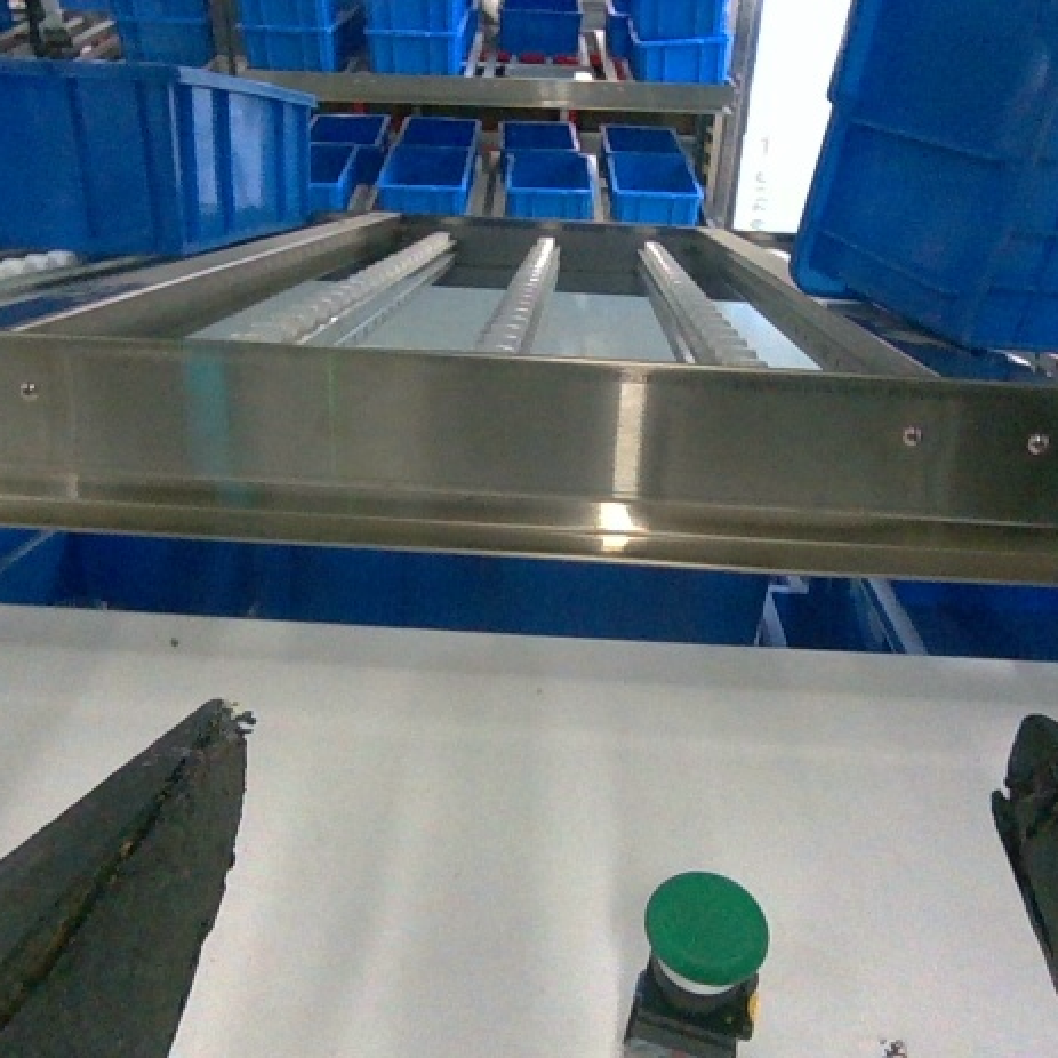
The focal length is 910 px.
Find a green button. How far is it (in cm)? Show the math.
Location: (707, 926)
Endpoints: (653, 893), (760, 964)
Apparent size = √((760 − 653)² + (964 − 893)²) = 128 px
Actual size ≈ 3.7 cm
Distance from the camera = focal length × actual size / apparent size = 910 × 3.7 / 128 = 26.3 cm
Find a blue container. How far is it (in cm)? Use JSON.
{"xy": [163, 161], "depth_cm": 84.1}
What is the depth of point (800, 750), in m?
0.453
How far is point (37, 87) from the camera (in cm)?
81.4
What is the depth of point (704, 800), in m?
0.422
